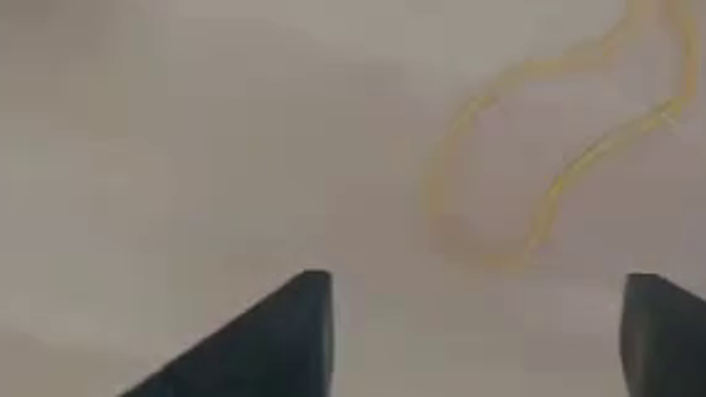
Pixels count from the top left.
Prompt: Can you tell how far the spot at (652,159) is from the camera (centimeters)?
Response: 21.7 centimeters

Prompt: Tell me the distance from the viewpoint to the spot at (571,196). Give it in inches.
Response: 8.6 inches

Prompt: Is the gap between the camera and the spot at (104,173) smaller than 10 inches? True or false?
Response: true

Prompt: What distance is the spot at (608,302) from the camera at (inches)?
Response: 8.7 inches

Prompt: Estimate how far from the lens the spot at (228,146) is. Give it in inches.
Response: 8.5 inches

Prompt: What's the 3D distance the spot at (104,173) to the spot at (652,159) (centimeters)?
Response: 14.8 centimeters

